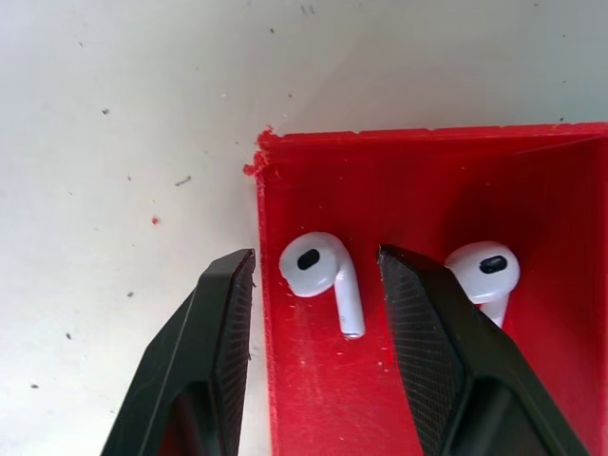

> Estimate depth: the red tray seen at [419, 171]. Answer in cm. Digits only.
10.3
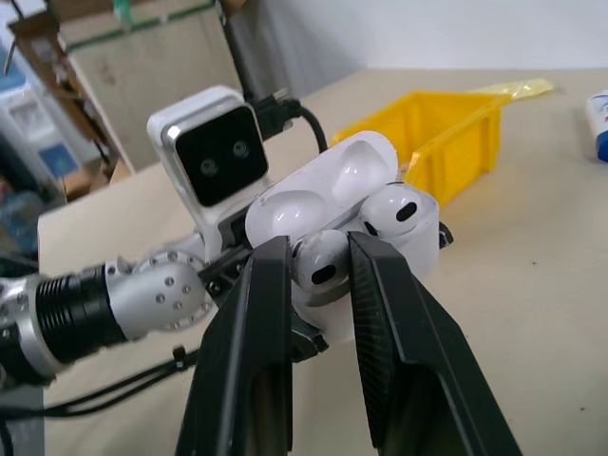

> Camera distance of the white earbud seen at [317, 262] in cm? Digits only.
9.9
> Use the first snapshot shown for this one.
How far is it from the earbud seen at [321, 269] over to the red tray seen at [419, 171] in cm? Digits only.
3.9
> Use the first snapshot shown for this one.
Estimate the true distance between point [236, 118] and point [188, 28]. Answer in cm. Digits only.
2.8
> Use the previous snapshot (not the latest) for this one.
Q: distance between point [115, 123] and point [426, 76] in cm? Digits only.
9.0
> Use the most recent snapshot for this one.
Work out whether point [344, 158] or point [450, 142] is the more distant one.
point [450, 142]
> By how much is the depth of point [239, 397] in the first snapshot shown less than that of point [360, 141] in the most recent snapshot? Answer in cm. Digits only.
4.6
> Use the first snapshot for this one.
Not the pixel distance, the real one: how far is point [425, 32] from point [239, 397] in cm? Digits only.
10.4
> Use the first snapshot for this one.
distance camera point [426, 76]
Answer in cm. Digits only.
10.5
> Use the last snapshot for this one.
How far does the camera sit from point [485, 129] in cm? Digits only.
37.9
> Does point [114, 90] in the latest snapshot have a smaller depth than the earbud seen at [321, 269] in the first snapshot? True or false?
false
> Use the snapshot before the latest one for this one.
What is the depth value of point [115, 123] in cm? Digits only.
10.9
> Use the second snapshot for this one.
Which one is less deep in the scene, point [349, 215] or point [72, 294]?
point [349, 215]
